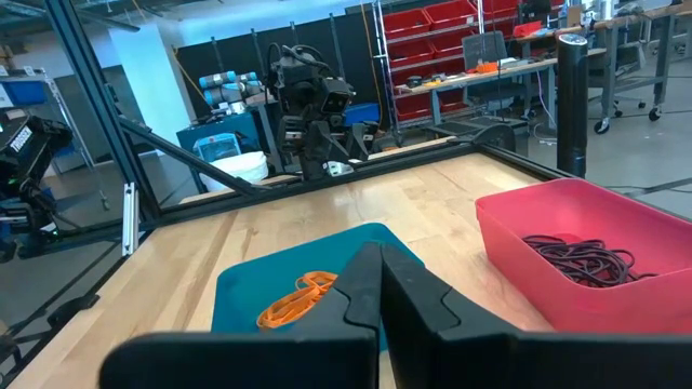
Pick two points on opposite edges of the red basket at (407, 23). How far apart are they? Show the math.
Real size ~ 44.5 cm
Edges: (384, 28), (428, 19)
Apparent size = sqrt((428 - 384)**2 + (28 - 19)**2) = 45 px
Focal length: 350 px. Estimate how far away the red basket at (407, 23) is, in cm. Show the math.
Distance = focal length * real size / apparent size = 350 * 44.5 / 45 = 346.1 cm
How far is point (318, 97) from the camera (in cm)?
58.8
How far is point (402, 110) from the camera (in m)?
3.62
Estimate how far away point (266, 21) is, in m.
3.89
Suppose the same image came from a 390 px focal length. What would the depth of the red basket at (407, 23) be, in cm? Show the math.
Distance = focal length * real size / apparent size = 390 * 44.5 / 45 = 385.7 cm
